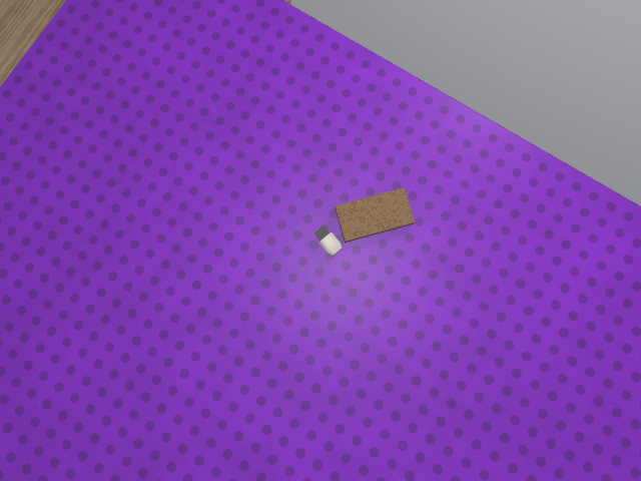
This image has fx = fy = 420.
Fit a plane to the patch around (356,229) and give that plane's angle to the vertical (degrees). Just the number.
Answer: 90
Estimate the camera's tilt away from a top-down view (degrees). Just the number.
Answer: 8
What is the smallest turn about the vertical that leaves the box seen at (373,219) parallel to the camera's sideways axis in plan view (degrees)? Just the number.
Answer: 15
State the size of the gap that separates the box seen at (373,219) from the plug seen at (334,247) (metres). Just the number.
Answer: 0.005
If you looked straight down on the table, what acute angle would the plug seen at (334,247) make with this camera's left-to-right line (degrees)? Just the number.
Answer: 50
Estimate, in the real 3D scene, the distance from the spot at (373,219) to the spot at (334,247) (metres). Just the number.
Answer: 0.057
